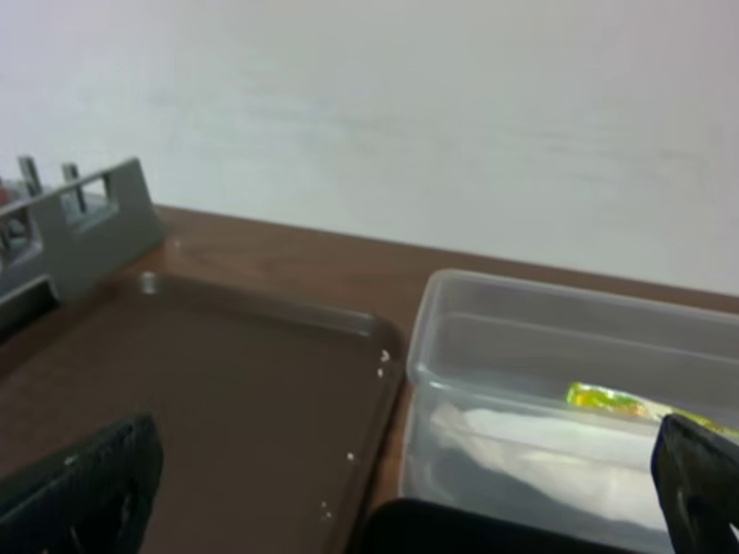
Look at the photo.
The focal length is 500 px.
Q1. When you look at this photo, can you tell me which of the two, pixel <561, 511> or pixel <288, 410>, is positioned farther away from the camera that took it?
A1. pixel <288, 410>

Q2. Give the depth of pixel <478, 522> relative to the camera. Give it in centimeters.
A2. 26.1

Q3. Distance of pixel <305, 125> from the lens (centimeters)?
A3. 59.1

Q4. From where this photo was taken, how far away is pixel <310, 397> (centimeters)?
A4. 38.4

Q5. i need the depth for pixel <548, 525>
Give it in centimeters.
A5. 28.5

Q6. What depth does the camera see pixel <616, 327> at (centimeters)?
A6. 35.1

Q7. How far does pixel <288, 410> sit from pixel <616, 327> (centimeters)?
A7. 24.7

